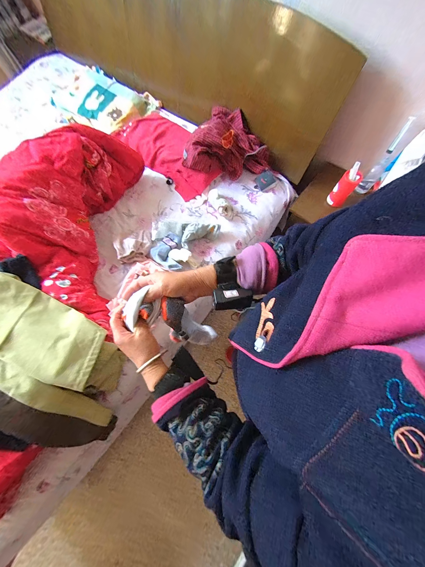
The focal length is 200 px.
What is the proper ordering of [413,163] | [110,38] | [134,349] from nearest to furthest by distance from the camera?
[134,349] → [413,163] → [110,38]

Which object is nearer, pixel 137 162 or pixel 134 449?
pixel 137 162

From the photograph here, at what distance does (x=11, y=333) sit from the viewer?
0.615m

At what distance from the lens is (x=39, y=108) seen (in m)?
1.094

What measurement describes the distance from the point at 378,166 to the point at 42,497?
1749 millimetres

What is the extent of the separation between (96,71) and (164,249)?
1.109 m

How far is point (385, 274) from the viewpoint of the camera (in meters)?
0.143

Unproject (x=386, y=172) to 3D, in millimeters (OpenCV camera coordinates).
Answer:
(722, -461, 852)

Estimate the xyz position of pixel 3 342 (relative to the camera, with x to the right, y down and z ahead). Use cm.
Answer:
(-61.3, 17.3, 60.1)

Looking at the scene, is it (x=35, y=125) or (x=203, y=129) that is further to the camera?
(x=35, y=125)

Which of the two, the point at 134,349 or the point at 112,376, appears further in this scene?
the point at 112,376

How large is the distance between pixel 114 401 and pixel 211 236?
74.1cm

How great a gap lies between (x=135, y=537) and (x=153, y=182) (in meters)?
1.683

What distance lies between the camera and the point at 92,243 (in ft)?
2.793

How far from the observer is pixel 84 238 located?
2.691 feet

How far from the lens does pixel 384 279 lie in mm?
144

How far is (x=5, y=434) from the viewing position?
570 mm

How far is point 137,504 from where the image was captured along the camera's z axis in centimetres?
100.8

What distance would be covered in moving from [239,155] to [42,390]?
3.643 ft

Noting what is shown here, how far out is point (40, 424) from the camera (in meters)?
0.599

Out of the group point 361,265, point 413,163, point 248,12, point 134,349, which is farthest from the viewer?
point 248,12

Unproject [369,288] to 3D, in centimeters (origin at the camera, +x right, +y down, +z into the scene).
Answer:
(11.4, 0.4, 14.9)

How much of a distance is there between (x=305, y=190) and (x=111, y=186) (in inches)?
34.51
